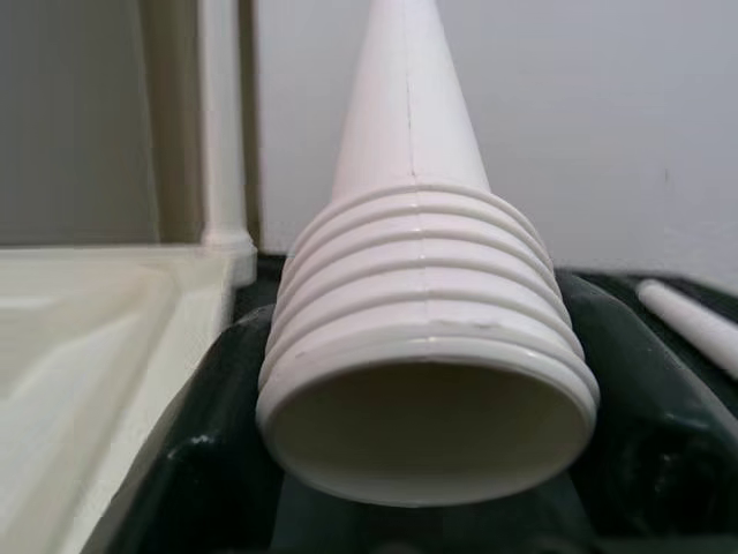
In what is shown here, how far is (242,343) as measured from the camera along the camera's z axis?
0.224 ft

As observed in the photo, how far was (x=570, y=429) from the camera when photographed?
0.202 feet

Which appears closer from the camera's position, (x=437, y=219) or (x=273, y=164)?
(x=437, y=219)

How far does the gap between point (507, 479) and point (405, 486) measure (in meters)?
0.015

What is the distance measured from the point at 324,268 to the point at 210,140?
47.4cm

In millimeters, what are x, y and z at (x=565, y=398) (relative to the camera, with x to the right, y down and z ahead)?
(24, 16, 58)

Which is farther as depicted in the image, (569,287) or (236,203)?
(236,203)

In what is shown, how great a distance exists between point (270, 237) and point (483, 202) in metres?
0.470

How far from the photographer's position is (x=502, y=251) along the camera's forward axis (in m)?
0.063

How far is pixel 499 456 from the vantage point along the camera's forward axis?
0.225 feet

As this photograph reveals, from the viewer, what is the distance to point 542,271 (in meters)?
0.066

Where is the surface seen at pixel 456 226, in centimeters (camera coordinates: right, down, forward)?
(1.1, -0.6, 6.1)

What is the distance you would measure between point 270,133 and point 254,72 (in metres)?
0.064

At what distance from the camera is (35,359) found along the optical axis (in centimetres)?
27.8

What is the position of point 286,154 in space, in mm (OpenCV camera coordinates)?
(-92, -127, 508)

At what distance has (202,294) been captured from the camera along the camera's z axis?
414 mm

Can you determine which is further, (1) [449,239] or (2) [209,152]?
(2) [209,152]

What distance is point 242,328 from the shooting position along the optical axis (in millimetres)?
71

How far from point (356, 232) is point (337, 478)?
36 mm

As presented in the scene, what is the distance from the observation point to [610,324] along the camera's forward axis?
0.064m

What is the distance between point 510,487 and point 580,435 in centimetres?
1.4
